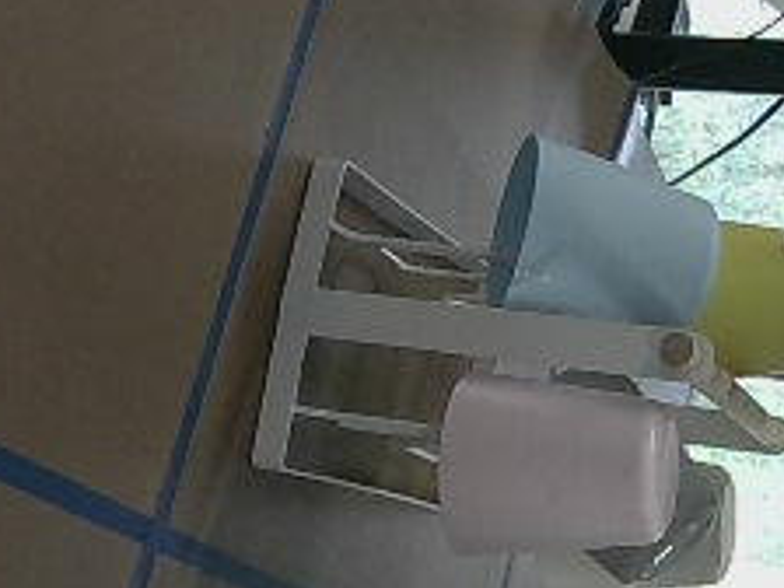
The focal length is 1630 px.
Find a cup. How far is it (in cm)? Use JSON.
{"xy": [593, 239], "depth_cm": 65.8}
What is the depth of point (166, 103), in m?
0.57
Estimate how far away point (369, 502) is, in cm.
77.3
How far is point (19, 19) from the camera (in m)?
0.49
